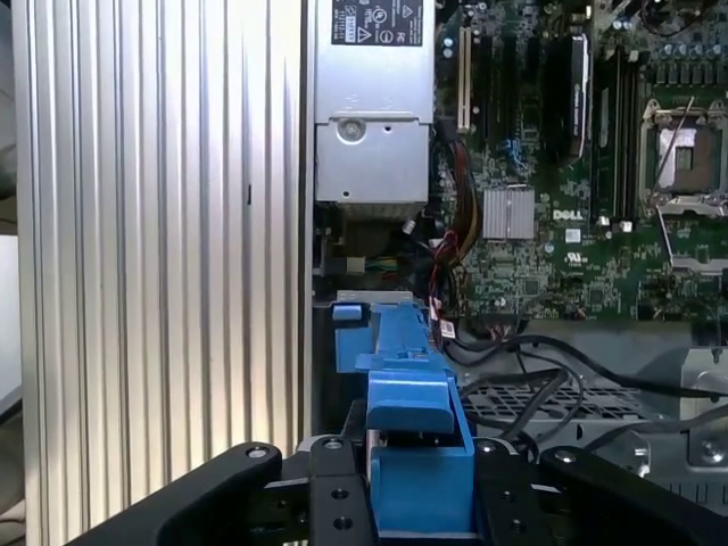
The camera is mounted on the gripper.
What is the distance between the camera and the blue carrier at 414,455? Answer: ~3.8 inches.
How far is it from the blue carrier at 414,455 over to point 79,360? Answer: ~16.8 inches.
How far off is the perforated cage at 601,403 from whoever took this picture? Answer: ~14.4 inches.
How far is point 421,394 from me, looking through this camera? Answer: ~4.1 inches.
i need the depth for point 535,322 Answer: ~16.1 inches.
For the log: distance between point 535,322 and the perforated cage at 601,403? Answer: ~3.3 inches.
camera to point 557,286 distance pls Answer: ~15.7 inches.
